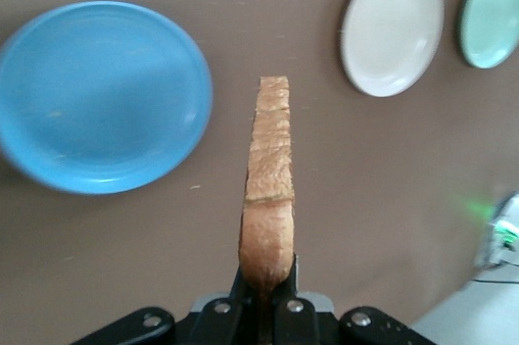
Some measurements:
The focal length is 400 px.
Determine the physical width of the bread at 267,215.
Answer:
0.7 inches
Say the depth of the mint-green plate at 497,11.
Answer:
28.8 inches
